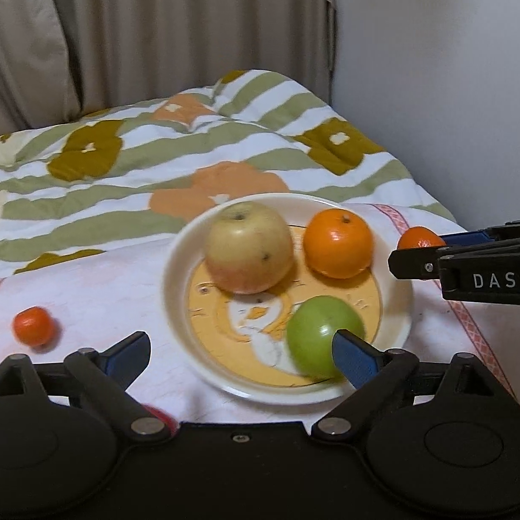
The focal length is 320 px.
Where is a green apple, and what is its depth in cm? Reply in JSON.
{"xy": [320, 333], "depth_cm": 18.4}
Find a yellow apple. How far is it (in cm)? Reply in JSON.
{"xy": [248, 246], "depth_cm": 22.0}
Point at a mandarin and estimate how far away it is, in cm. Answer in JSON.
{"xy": [418, 238], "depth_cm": 17.5}
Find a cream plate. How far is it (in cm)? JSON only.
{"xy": [178, 308], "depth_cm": 23.8}
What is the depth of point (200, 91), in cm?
105.6
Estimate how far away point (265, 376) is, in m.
0.209
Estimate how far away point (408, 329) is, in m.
0.196
